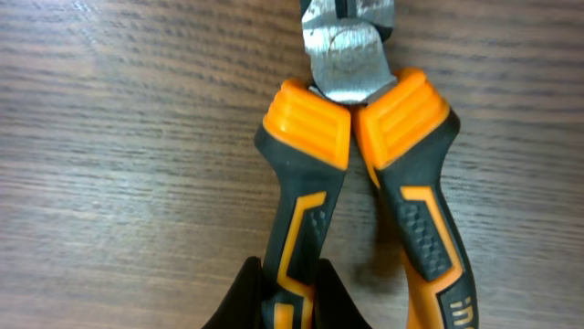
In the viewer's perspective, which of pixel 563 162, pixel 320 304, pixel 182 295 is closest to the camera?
pixel 320 304

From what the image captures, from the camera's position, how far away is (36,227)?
0.104m

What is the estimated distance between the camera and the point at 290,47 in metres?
0.075

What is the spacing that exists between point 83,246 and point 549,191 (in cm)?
15.9

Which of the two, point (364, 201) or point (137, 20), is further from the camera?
point (364, 201)

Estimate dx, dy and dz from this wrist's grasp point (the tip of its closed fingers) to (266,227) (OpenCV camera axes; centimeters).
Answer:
(-0.7, -1.3, 0.6)

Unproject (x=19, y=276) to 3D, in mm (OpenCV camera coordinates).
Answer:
(-106, 44, 115)

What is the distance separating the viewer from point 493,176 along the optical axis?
9.0cm

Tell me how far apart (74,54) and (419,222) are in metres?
0.097

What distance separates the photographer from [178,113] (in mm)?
83

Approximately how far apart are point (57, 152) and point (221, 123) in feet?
0.173

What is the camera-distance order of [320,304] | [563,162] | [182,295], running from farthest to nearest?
[182,295] → [563,162] → [320,304]

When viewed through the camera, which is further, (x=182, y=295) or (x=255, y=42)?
(x=182, y=295)

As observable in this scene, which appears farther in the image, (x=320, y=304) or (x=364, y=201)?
(x=364, y=201)

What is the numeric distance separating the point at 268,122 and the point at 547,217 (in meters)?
0.097

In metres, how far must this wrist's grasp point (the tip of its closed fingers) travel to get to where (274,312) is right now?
0.021

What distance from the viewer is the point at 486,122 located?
0.082 meters

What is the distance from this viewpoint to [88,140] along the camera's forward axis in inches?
3.45

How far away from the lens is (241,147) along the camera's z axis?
8.8cm

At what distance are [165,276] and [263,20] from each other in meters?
0.097

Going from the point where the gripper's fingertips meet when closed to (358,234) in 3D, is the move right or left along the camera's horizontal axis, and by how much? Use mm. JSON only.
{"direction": "right", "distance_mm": 24}

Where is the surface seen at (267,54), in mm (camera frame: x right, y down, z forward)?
(-5, -28, 75)

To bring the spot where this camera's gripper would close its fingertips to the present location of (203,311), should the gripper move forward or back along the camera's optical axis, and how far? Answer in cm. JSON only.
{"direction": "forward", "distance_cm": 2.7}

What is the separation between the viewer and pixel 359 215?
97 mm

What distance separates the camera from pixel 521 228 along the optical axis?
98mm

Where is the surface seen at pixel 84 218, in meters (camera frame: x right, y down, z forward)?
(-0.071, 0.019, 0.101)

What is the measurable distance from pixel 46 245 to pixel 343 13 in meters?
0.126
